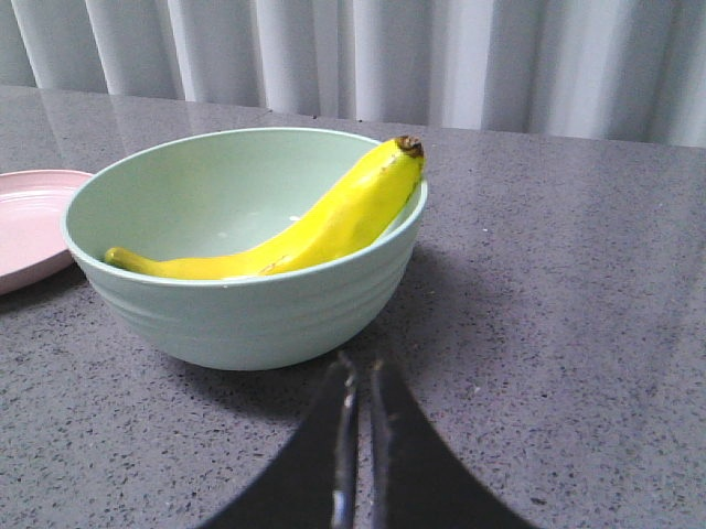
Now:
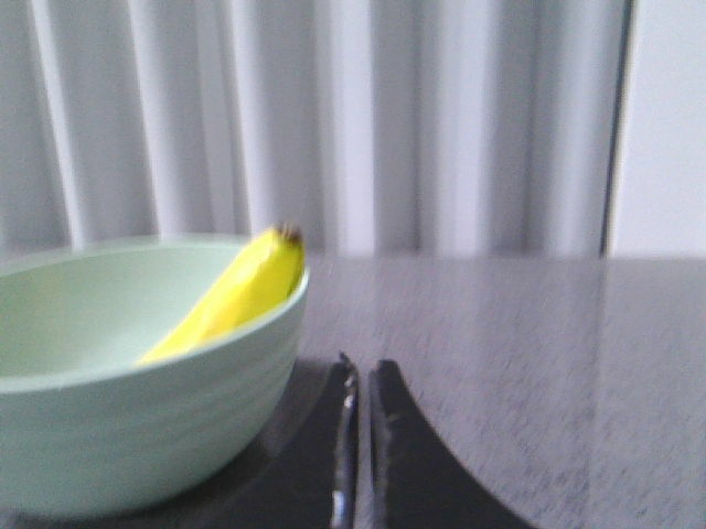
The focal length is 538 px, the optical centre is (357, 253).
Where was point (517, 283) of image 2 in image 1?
[636, 171]
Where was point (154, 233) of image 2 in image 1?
[261, 90]
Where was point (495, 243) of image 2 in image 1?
[618, 120]
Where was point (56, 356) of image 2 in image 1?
[196, 227]
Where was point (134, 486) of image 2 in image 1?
[278, 360]
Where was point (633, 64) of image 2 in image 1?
out of view
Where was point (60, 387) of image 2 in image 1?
[225, 286]
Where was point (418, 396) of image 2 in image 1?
[520, 291]
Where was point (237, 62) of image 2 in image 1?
out of view
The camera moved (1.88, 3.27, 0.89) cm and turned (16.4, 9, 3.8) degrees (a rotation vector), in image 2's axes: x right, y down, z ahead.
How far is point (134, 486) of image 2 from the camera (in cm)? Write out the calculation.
Match in image 1: (278, 360)
Lens distortion: small
Corrected for the turn = (278, 360) rotated by (-16.4, -9, -3.8) degrees = (188, 552)
Shift in y = 552 - 486 = 66 px
Pixels from centre = 552 - 253 = 299 px
Depth = (focal length * move down - pixels from centre * move ahead) / shift = (538 * 3.27 - 299 * 0.89) / 66 = (1759.26 - 266.11) / 66 = 1493.15 / 66 = 22.6 cm
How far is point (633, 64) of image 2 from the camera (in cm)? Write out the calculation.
Match in image 1: out of view, so can't triangulate
Depth by eye ~ 56.2 cm
